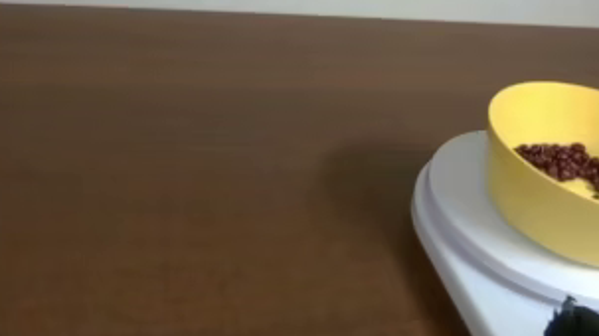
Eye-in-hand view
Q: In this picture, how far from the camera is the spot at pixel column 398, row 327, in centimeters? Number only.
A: 33.2
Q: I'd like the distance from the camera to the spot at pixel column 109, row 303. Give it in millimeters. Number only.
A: 313
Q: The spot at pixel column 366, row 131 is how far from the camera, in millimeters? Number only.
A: 479
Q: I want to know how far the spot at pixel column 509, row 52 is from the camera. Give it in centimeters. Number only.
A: 63.7
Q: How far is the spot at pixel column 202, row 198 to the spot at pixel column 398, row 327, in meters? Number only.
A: 0.135
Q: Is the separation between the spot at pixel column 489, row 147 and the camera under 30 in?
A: yes
